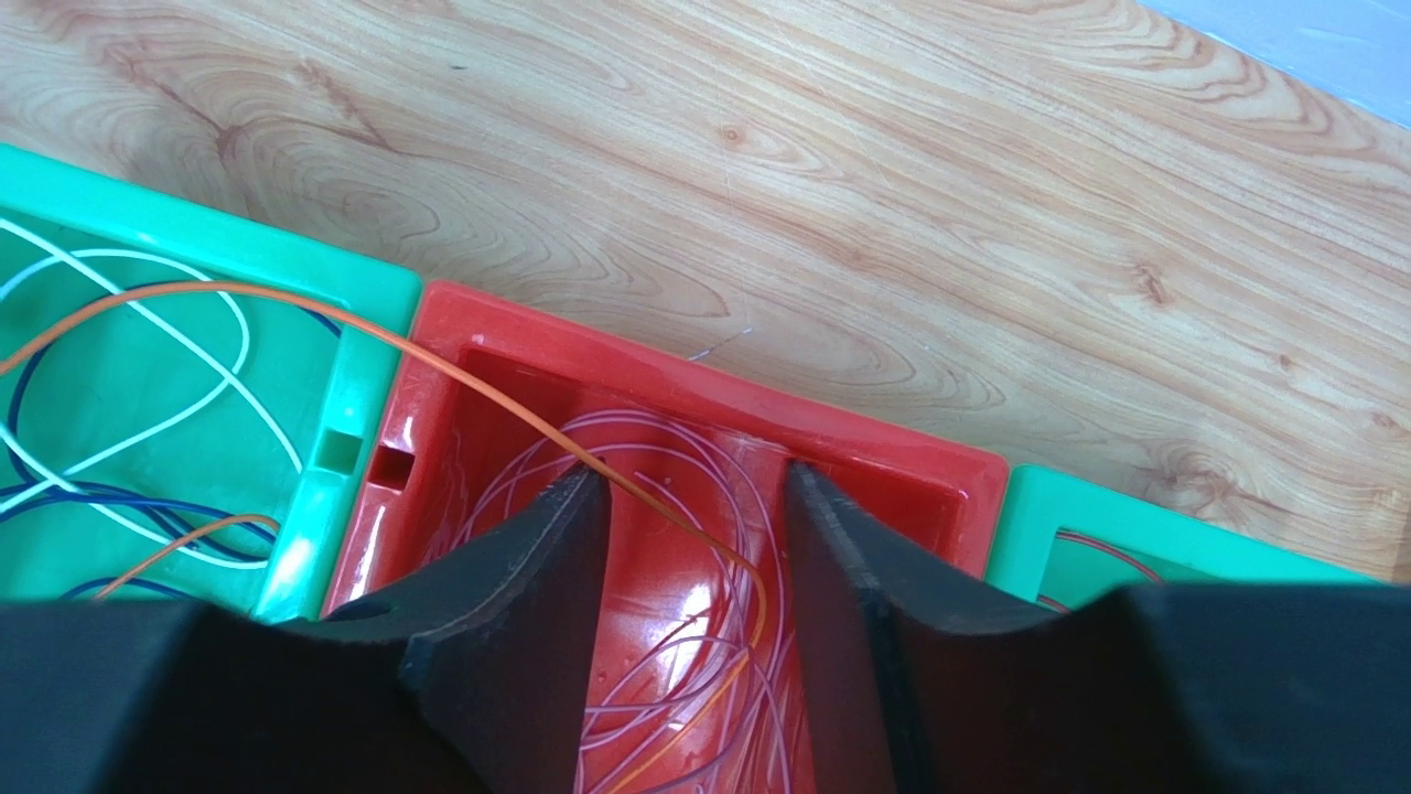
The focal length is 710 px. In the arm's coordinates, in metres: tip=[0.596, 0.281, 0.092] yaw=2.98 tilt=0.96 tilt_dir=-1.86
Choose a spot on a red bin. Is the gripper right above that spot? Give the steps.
Red bin: pixel (697, 373)
Going straight down, the gripper lands at: (662, 467)
Error right in the picture: about -0.001 m
Error up in the picture: about 0.020 m
Picture right, in the arm's axes = (cos(yaw), sin(yaw)) = (cos(2.98), sin(2.98)) = (-0.987, 0.161)
Picture up, in the arm's axes = (-sin(yaw), cos(yaw)) = (-0.161, -0.987)
Move = error right * picture right + error up * picture up = -0.001 * (-0.987, 0.161) + 0.020 * (-0.161, -0.987) = (-0.002, -0.020) m
Target = tip + move = (0.596, 0.281) + (-0.002, -0.020) = (0.594, 0.261) m
Length of the move = sqrt((-0.002)^2 + (-0.020)^2) = 0.02010 m
Lined up (within 0.02 m)? 0.02010 >= 0.02, so no
